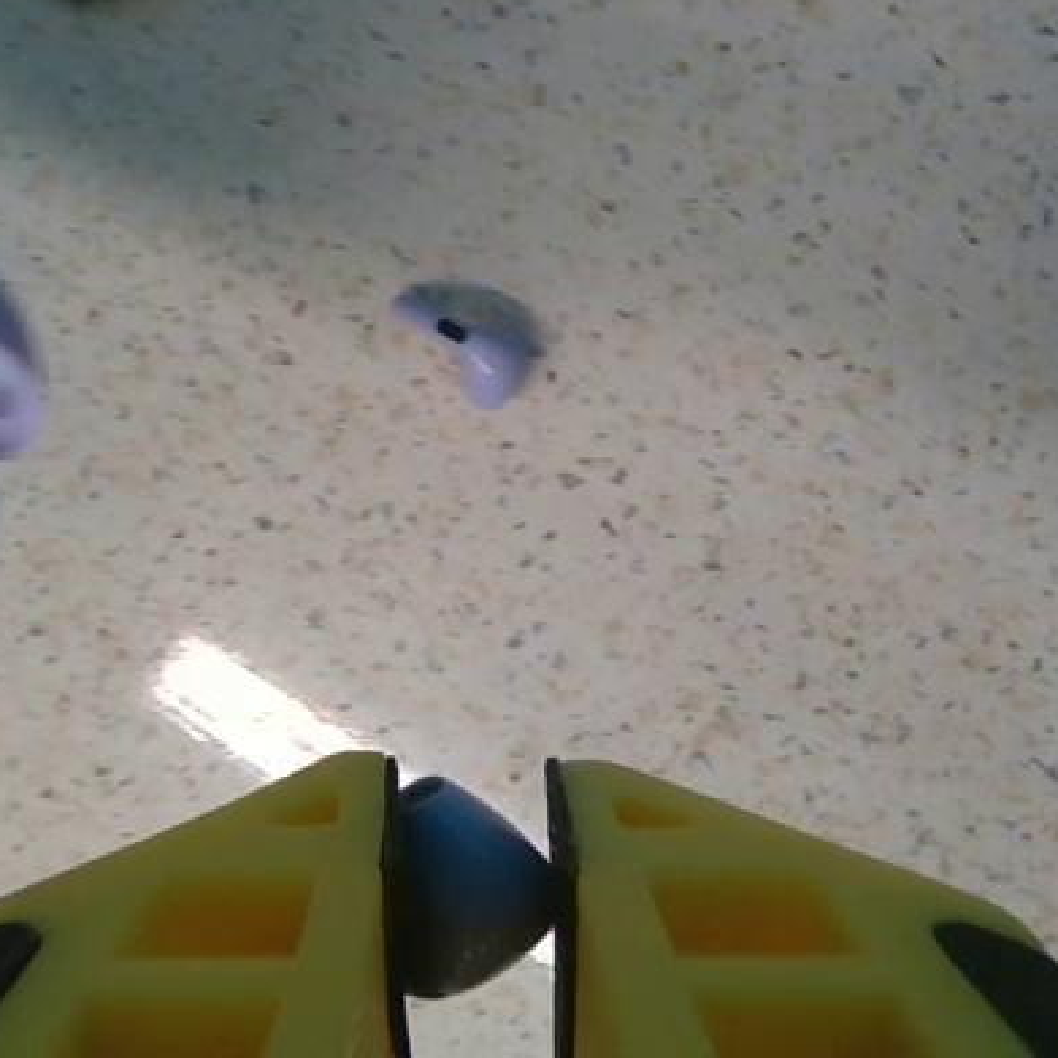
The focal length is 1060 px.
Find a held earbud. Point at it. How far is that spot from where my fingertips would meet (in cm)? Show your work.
Where the fingertips would meet: pixel (479, 812), depth ≈ 9.3 cm
Held earbud: pixel (461, 883), depth ≈ 8.4 cm
Ahead = object depth - fingertip depth = 8.4 - 9.3 = -0.9 cm
Right of the fingertips ≈ -0.2 cm
Down from the fingertips ≈ 0.2 cm
Total distance = √(ahead² + right² + down²) = √((-0.9)² + (-0.2)² + 0.2²) = 0.9 cm
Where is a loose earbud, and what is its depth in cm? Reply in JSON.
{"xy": [493, 363], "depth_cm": 20.6}
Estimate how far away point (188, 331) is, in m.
0.245
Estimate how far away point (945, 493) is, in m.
0.186
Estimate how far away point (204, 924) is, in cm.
7.0
